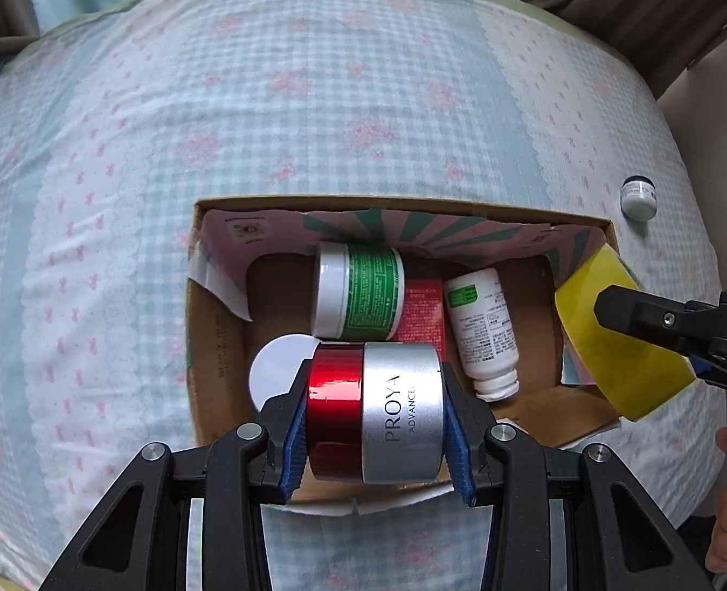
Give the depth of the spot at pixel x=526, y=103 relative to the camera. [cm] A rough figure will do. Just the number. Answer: 34
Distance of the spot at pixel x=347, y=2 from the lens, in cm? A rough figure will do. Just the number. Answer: 33
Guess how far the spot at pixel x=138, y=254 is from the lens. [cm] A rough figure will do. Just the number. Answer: 25
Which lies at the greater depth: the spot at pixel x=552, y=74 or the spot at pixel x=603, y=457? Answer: spot at pixel x=552, y=74
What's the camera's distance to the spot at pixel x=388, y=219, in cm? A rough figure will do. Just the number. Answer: 21
